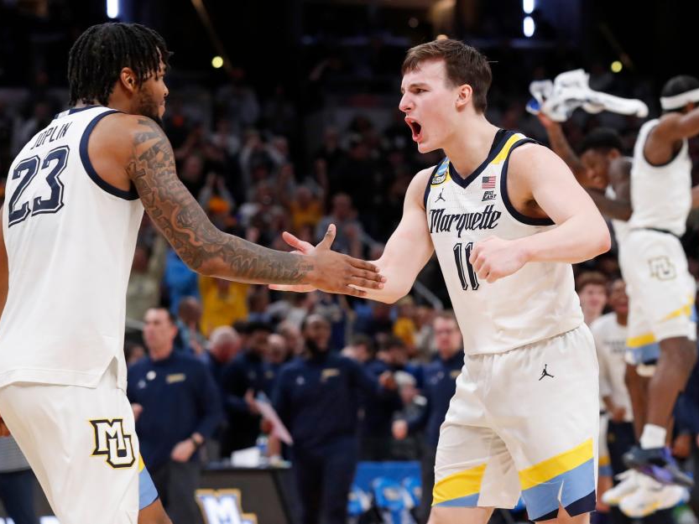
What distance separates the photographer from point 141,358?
1044 centimetres

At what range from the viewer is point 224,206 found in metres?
15.5

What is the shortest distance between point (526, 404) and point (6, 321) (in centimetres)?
208

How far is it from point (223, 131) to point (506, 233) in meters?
13.8

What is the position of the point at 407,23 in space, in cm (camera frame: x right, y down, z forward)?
(124, -510, 2376)

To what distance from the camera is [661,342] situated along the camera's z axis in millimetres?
7992

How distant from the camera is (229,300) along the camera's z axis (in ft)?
47.0

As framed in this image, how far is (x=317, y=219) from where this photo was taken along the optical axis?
1639cm

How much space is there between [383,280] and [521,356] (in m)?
0.67

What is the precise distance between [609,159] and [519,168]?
439 cm

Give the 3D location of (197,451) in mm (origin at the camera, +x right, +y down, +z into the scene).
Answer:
(-1365, 1705, 9994)

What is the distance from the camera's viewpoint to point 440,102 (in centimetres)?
481

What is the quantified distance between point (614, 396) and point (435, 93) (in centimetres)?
664

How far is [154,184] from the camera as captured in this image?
156 inches

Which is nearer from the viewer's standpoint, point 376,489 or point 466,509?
point 466,509

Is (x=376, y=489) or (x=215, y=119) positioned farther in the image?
(x=215, y=119)

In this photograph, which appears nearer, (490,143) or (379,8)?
(490,143)

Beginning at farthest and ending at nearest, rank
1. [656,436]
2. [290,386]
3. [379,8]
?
[379,8], [290,386], [656,436]

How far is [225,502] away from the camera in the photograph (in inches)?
392

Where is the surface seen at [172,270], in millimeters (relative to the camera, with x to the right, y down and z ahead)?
(-2203, 104, 13836)

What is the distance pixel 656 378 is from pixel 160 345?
4.49 meters

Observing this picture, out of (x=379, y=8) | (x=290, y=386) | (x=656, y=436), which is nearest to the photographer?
(x=656, y=436)

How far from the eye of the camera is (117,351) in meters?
3.99
